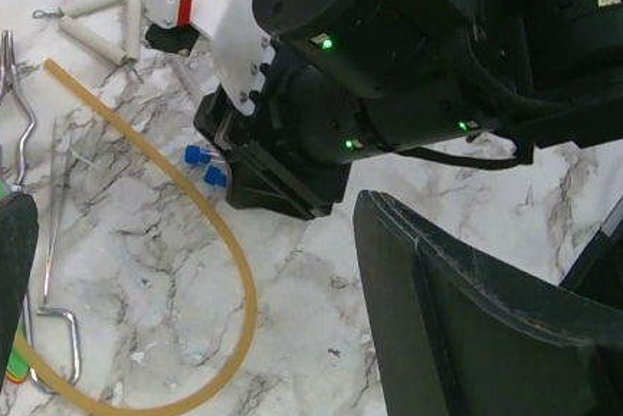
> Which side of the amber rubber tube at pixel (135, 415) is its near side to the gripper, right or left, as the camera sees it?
right
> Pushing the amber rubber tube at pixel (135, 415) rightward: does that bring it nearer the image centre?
yes
